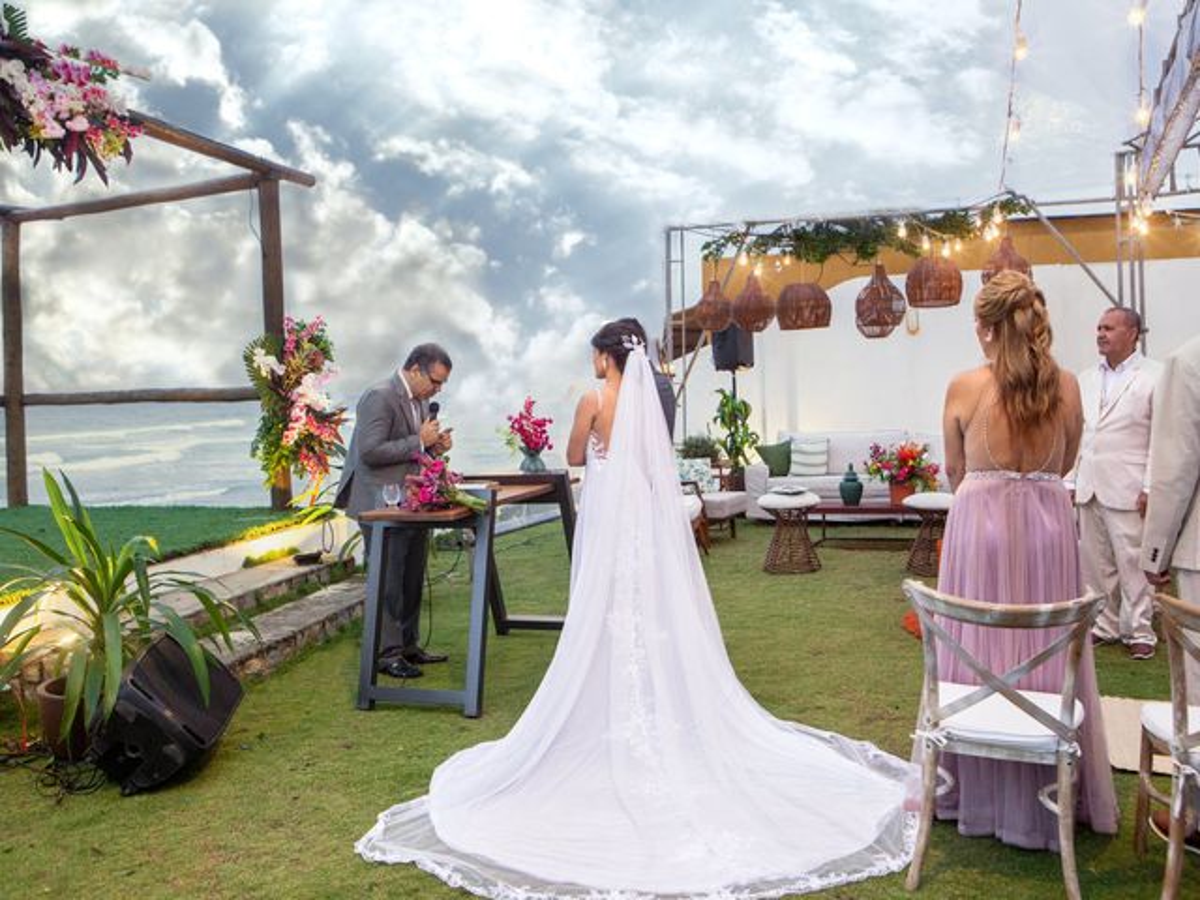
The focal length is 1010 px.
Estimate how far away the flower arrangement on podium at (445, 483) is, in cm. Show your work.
Endpoints: (402, 501), (486, 500)
Actual size ≈ 39.1 cm
Apparent size = √((486 − 402)² + (501 − 500)²) = 84 px
Depth = focal length × actual size ÷ apparent size = 1010 × 39.1 ÷ 84 = 470.1 cm
